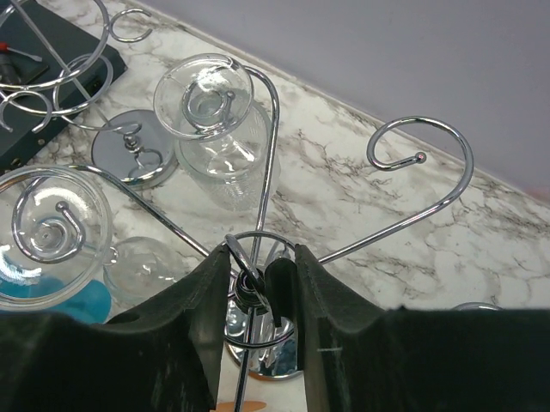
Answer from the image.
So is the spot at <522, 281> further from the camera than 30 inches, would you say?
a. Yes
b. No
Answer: b.
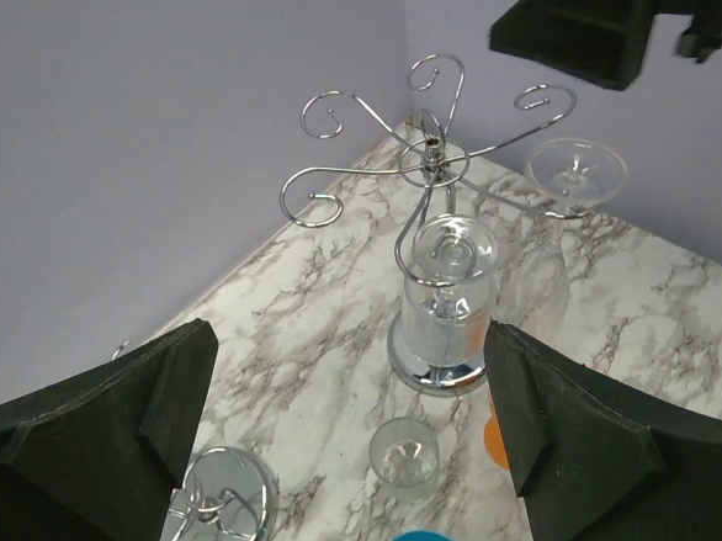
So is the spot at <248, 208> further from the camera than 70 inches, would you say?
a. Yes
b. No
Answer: b.
